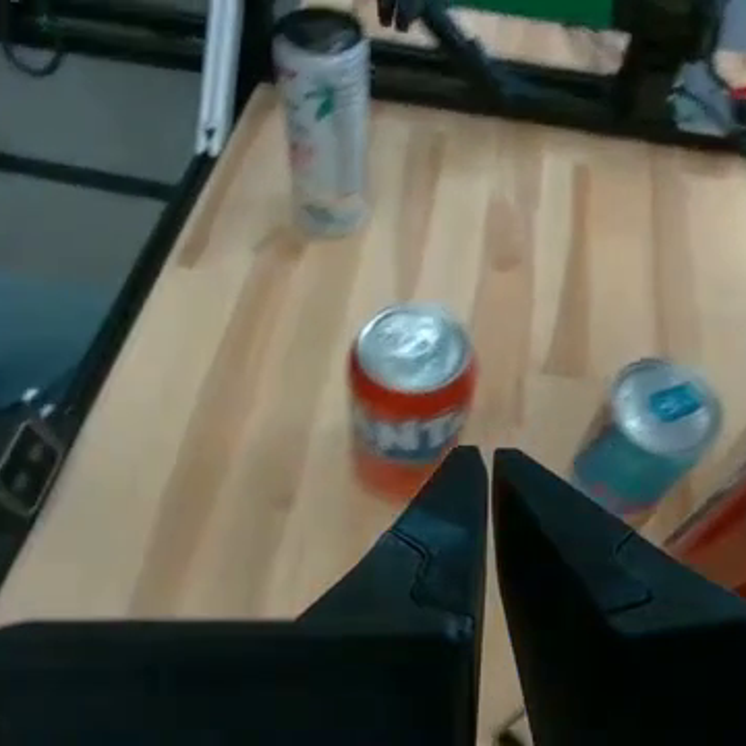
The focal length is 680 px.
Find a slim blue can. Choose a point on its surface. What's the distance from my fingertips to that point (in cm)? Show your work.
Where the fingertips would meet: at (504, 481), depth ≈ 10.9 cm
Slim blue can: at (660, 425), depth ≈ 30.0 cm
Ahead = object depth - fingertip depth = 30.0 - 10.9 = 19.1 cm
Right of the fingertips ≈ 8.8 cm
Down from the fingertips ≈ 0.8 cm
Total distance = √(ahead² + right² + down²) = √(19.1² + 8.8² + 0.8²) = 21.0 cm
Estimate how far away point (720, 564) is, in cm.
18.4
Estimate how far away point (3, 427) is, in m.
0.36
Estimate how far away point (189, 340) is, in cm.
46.1
